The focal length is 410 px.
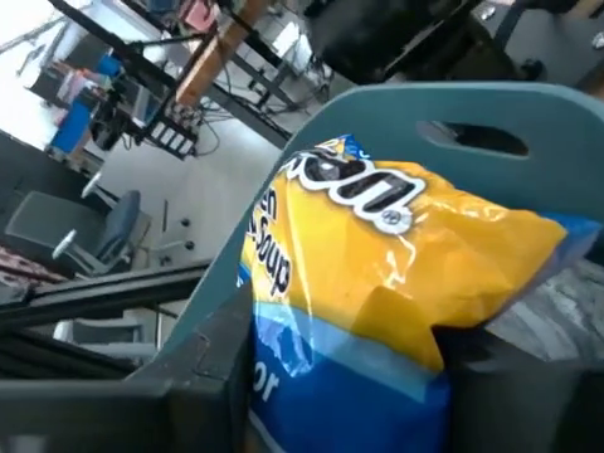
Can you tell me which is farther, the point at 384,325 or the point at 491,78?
the point at 491,78

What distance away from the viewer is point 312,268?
7.6 cm

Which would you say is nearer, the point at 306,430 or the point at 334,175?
the point at 306,430

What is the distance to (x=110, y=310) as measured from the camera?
0.29m

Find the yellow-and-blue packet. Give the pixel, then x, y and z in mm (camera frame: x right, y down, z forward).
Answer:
[400, 257], at (17, 5, 71)

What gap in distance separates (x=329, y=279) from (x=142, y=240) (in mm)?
3210

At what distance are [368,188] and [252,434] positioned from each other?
52mm

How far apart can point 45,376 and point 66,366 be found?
0.02m

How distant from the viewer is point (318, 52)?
0.780 ft

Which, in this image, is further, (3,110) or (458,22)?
(3,110)

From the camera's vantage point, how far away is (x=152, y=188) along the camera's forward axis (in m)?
3.35

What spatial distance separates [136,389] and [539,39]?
336 mm

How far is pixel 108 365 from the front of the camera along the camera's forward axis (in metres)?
0.34

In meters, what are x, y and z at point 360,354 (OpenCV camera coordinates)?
(0.009, 0.020, 0.065)

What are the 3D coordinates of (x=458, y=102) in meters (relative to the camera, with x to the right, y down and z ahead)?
(0.068, -0.054, 0.181)

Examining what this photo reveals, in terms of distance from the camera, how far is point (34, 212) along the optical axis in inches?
101.48

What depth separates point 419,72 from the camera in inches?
10.15

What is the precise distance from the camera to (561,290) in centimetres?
17.0
